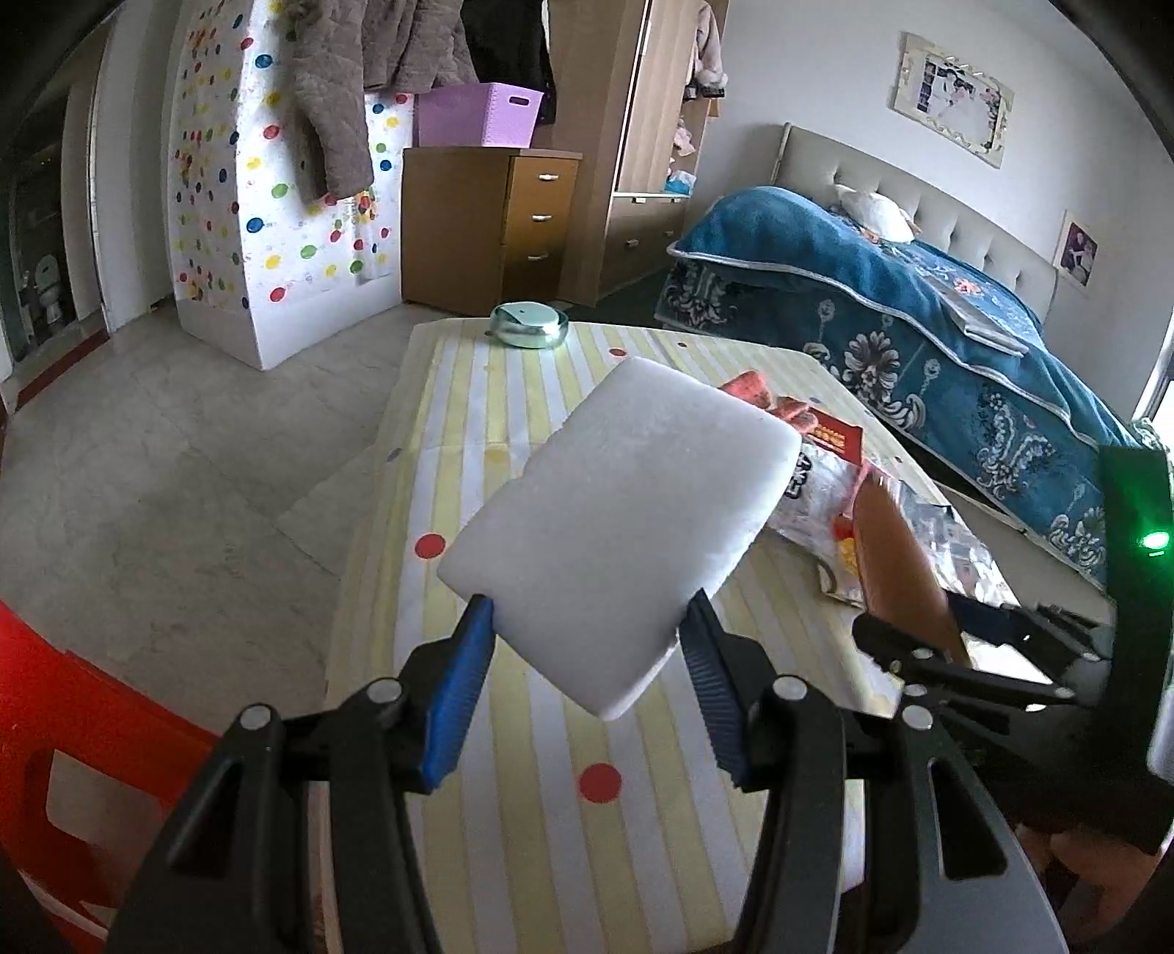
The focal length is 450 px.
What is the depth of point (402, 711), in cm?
6.8
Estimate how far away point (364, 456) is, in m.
0.851
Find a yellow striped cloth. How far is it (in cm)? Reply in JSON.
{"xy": [527, 866], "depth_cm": 10.7}
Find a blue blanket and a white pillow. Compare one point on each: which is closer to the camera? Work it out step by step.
Blue blanket: at (772, 269), depth ≈ 47.9 cm
White pillow: at (642, 505), depth ≈ 11.3 cm
Depths: 11.3 < 47.9
Closer: white pillow
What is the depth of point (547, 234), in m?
1.298
